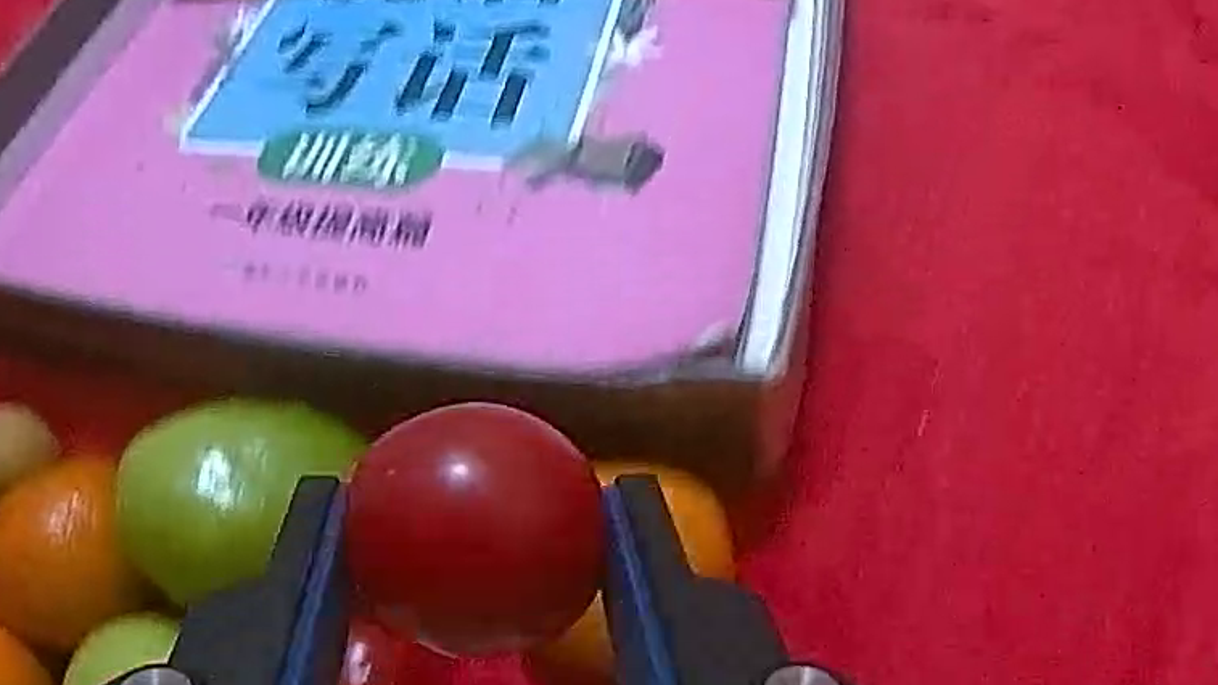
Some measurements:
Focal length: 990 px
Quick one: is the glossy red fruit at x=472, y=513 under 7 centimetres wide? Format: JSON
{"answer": true}
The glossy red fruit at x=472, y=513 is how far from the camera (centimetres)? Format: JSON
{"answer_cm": 10.5}
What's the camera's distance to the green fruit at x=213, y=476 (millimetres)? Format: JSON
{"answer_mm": 172}
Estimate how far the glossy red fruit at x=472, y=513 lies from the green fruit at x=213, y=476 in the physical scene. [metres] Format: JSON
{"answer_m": 0.083}
